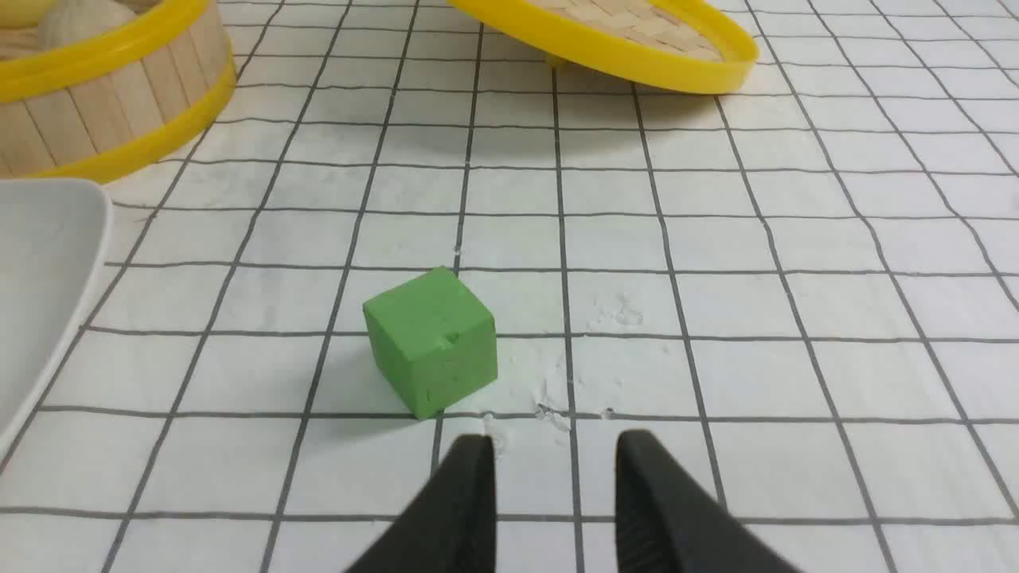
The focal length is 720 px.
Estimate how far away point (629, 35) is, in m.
0.454
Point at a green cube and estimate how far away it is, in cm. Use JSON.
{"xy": [431, 341], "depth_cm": 24.1}
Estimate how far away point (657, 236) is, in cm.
33.8
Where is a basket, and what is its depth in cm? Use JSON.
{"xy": [111, 95], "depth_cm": 34.5}
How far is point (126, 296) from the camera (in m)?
0.306
